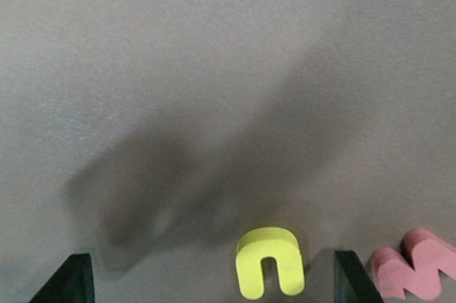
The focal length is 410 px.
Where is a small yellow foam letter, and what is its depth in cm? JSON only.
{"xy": [261, 244], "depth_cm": 14.4}
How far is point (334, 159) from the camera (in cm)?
14.1
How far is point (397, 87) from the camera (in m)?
0.134
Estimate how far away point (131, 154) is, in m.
0.141
